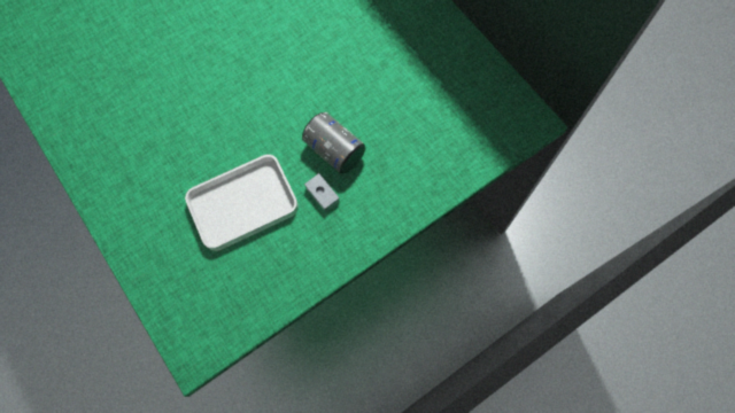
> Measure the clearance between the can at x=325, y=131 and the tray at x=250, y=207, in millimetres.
63 mm.
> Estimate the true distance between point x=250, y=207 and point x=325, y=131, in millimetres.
210 mm.
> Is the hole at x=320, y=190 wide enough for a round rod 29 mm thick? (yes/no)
No.
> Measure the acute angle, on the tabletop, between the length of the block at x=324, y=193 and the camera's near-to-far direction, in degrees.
34 deg.
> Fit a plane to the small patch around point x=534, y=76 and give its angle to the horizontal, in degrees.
90 deg.
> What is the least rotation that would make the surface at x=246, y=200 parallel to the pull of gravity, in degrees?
90 deg.
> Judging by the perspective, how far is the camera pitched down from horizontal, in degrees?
71 deg.
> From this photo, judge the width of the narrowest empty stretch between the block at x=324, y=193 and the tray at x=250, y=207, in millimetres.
27 mm.
